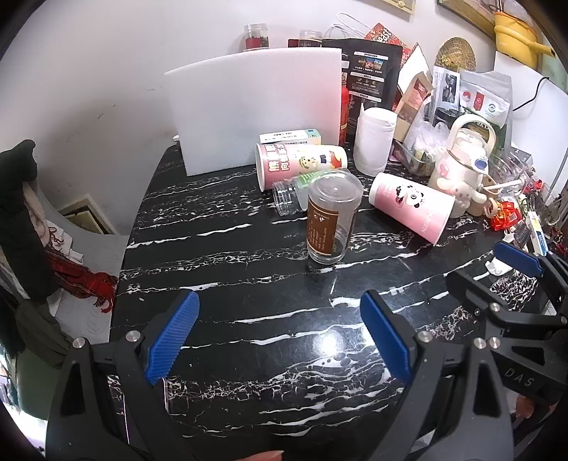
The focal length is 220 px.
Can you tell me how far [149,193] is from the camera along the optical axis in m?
0.444

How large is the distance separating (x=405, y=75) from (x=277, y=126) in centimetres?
36.1

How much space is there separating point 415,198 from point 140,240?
47.8cm

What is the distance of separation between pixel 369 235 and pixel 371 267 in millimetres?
60

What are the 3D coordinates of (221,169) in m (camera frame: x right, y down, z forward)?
(-0.133, -0.130, 0.471)

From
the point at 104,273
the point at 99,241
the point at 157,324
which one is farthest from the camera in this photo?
the point at 99,241

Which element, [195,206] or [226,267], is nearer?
[226,267]

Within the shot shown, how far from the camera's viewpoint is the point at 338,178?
9.28 inches

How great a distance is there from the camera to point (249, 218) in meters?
0.367

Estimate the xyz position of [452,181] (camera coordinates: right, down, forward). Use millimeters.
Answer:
(285, -75, 273)

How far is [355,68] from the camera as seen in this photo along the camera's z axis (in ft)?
1.266

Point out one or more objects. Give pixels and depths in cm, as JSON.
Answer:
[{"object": "pink panda paper cup", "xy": [412, 209], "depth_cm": 28.4}, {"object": "black marble table", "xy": [249, 348], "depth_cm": 23.0}, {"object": "brown label", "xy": [332, 220], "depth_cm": 22.8}]

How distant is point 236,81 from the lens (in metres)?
0.343

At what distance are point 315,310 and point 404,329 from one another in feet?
0.637

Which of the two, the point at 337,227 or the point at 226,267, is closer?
the point at 337,227

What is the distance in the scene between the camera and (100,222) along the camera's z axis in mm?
746

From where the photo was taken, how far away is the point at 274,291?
279 millimetres

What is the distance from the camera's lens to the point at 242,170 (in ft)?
1.526
